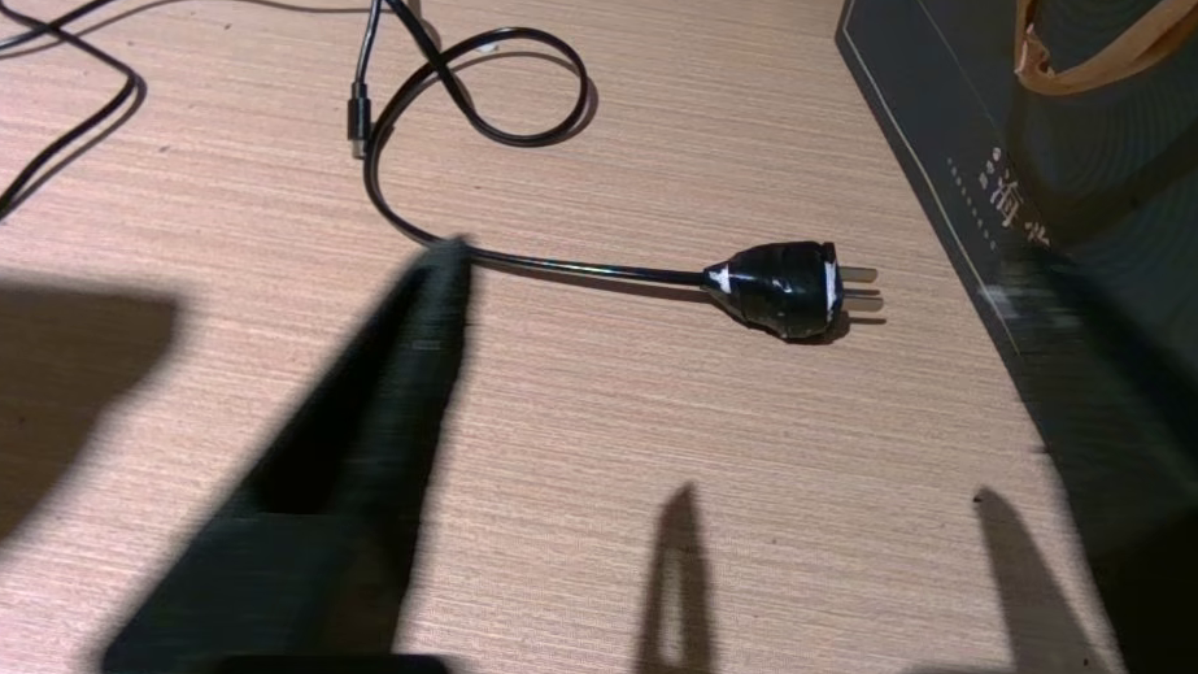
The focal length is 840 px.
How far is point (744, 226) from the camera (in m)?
0.319
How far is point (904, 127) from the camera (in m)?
0.342
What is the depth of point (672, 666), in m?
0.213
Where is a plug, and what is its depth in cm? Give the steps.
Pixel: (775, 286)
Opposite edges: (788, 243), (795, 339)
Size in the image = √((795 - 788)² + (339 - 243)²) = 96 px
Real size ≈ 3.2 cm
Distance = focal length × real size / size in the image = 840 × 3.2 / 96 = 28.0 cm
